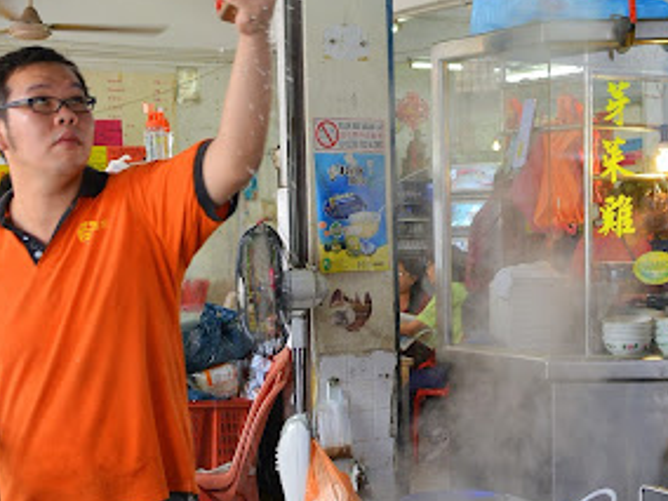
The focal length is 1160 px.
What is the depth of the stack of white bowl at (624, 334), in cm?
509.6
